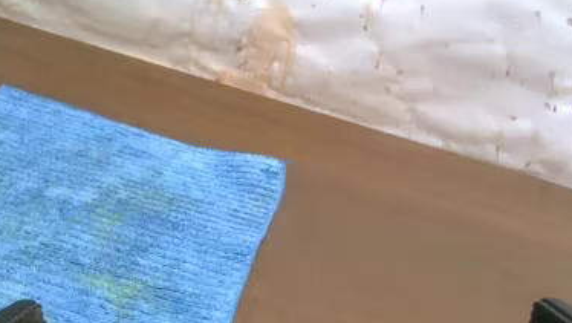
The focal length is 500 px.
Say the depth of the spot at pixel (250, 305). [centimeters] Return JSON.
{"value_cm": 33.1}
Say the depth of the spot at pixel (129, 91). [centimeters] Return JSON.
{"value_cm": 55.3}
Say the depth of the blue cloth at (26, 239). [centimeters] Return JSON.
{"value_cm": 32.7}
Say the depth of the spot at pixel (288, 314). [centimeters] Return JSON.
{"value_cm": 33.3}
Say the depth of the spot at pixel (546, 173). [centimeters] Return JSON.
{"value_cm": 61.2}
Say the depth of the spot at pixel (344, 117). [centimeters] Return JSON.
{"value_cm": 62.6}
